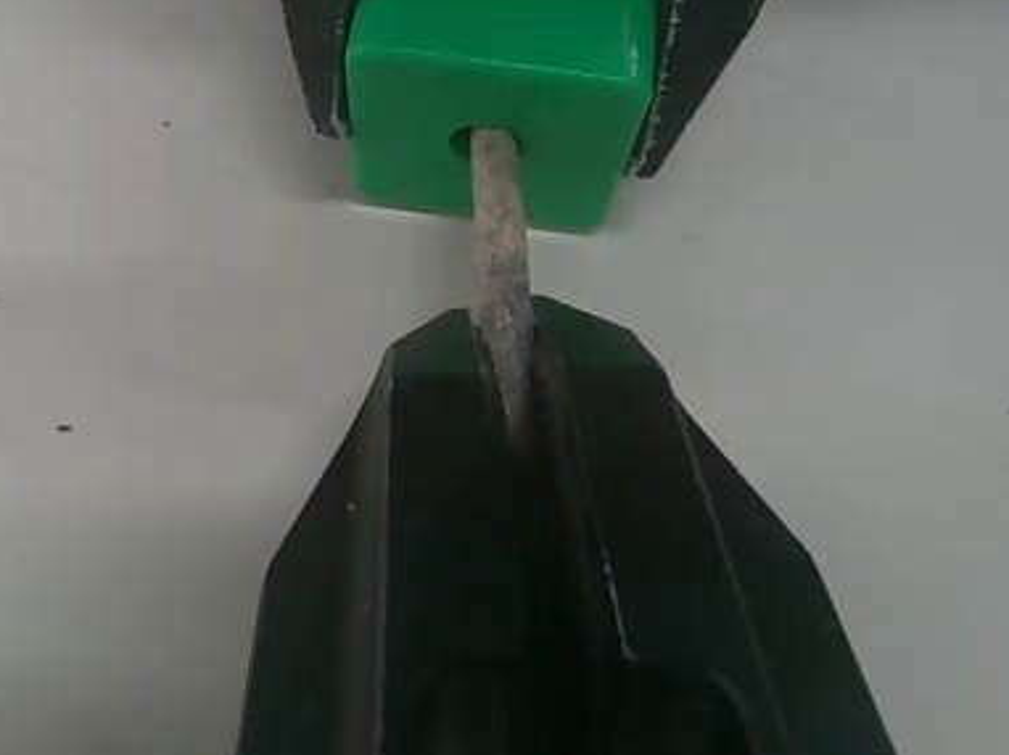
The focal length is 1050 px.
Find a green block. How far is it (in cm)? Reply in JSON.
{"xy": [508, 25], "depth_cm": 9.4}
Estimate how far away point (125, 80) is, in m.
0.123
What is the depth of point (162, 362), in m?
0.107
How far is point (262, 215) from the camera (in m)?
0.115
